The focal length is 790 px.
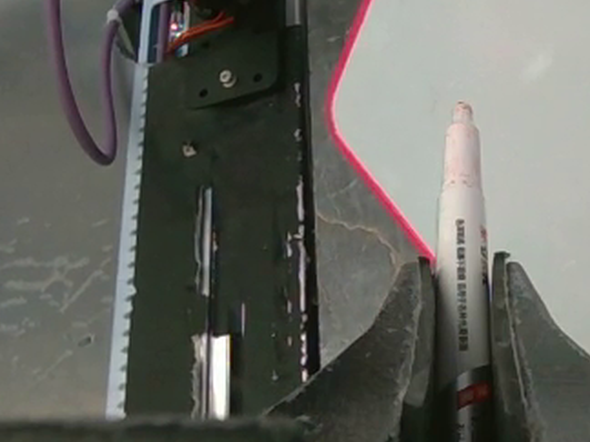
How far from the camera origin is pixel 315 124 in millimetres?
507

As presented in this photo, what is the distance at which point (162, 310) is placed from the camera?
19.81 inches

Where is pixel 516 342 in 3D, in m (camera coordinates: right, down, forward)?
(0.027, 0.015, 0.093)

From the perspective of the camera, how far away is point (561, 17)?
30.1 cm

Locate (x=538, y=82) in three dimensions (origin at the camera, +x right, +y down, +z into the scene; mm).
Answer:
(101, -58, 317)

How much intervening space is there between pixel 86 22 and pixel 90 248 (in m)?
0.195

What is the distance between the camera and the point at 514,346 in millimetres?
93

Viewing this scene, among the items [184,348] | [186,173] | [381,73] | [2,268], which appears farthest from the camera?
[2,268]

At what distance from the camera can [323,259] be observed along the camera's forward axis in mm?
467

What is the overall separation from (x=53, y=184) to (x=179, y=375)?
18.6 cm

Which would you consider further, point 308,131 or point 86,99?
point 86,99

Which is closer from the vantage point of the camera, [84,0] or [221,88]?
[221,88]

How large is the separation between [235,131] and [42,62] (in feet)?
0.656

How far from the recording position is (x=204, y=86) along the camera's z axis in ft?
1.799

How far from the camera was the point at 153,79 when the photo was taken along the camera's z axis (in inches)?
22.97

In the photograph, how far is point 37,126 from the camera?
622 mm

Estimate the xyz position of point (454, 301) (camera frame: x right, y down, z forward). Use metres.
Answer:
(0.024, 0.012, 0.117)

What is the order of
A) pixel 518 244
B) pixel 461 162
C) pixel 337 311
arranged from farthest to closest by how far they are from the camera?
pixel 337 311
pixel 518 244
pixel 461 162

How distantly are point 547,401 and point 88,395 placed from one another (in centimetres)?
46.2

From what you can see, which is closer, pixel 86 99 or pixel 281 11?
pixel 281 11

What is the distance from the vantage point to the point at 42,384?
0.526m

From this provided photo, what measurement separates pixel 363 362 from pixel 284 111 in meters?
0.437

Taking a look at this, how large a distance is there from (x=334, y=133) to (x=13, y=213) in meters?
0.260
